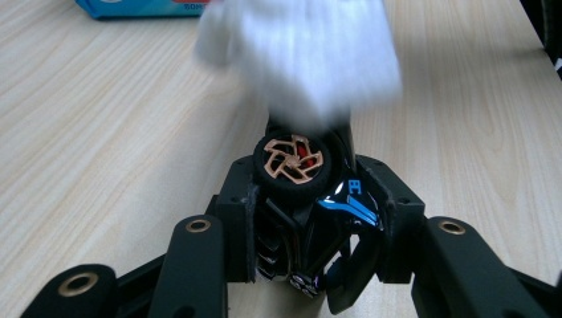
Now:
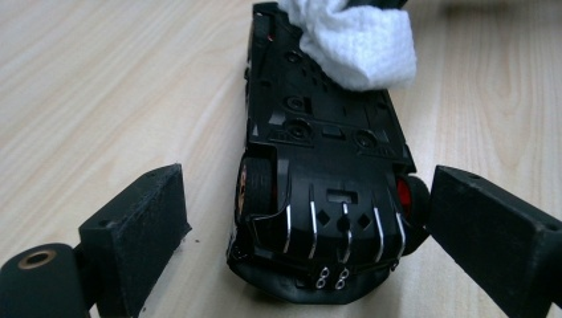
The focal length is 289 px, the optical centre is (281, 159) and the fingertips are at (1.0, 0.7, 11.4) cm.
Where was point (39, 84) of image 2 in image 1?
[21, 136]
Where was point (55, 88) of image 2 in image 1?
[41, 140]
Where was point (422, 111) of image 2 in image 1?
[423, 152]
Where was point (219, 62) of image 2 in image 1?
[221, 107]
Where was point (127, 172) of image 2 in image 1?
[140, 234]
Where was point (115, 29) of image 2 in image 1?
[105, 73]
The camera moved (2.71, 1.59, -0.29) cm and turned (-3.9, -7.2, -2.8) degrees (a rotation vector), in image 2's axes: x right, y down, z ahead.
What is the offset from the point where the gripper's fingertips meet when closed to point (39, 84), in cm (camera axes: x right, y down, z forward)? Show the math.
Match in image 1: (21, 136)
Lens distortion: small
Without the rotation = (21, 136) rotated by (3.9, 7.2, 2.8) degrees = (80, 108)
Disparity in x = 80 − 39 = 41 px
Pixels from centre = 80 − 281 = -201 px
Depth = (focal length × move right − pixels from centre × move ahead) ÷ disparity = (289 × 2.71 − (-201) × (-0.29)) ÷ 41 = (783.19 − 58.29) ÷ 41 = 724.9 ÷ 41 = 17.7 cm
Right of the camera ≈ -15.0 cm
Down from the camera ≈ -4.7 cm
From the fingertips = (right, down, depth) − fingertips = (-15.0, -4.7, 17.7) − (1.0, 0.7, 11.4) = (-16.0, -5.4, 6.3) cm
Between the fingers? no
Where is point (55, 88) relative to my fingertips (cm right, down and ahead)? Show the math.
Match in image 1: (41, 140)
Lens distortion: small
Without the rotation = (41, 140) rotated by (3.9, 7.2, 2.8) degrees = (97, 113)
Disparity in x = 97 − 55 = 42 px
Pixels from centre = 97 − 281 = -184 px
Depth = (focal length × move right − pixels from centre × move ahead) ÷ disparity = (289 × 2.71 − (-184) × (-0.29)) ÷ 42 = (783.19 − 53.36) ÷ 42 = 729.83 ÷ 42 = 17.4 cm
Right of the camera ≈ -13.8 cm
Down from the camera ≈ -4.3 cm
From the fingertips = (right, down, depth) − fingertips = (-13.8, -4.3, 17.4) − (1.0, 0.7, 11.4) = (-14.8, -5.0, 6.0) cm
Between the fingers? no
